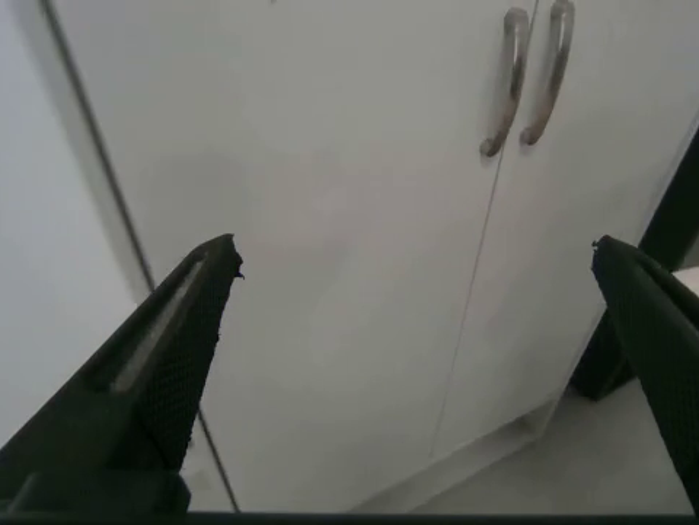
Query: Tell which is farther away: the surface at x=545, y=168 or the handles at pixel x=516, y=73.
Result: the surface at x=545, y=168
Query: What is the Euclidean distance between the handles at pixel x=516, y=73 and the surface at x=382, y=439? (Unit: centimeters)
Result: about 29 cm
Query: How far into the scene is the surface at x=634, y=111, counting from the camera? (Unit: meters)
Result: about 0.31 m
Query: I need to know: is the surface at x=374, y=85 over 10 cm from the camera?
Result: yes
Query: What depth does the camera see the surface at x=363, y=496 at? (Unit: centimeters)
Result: about 44 cm
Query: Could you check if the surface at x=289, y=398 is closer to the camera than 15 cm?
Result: no
